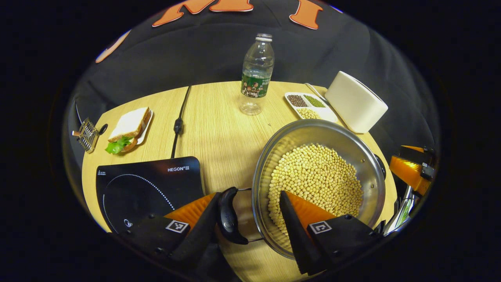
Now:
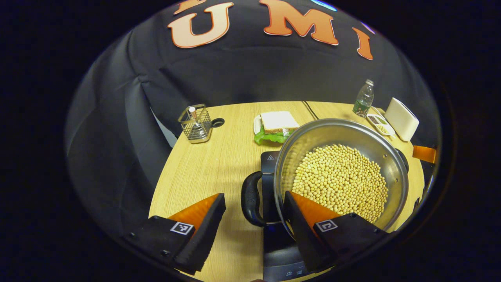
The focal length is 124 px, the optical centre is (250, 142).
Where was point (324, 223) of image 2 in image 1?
on the gripper
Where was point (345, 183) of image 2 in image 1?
moved
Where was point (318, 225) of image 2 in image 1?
on the gripper
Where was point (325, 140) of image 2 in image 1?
moved
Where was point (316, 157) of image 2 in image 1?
moved
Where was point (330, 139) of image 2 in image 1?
moved
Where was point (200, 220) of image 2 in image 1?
on the gripper
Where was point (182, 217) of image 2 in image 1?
on the gripper
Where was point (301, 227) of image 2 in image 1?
on the gripper
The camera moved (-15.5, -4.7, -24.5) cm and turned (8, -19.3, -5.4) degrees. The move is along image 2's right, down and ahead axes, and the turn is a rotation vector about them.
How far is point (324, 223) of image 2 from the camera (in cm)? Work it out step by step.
Same point in image 1: it moves with the camera, so can't triangulate
Depth ≈ 5.9 cm
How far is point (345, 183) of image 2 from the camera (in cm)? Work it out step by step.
Same point in image 1: it moved, so can't triangulate
Depth ≈ 15.3 cm
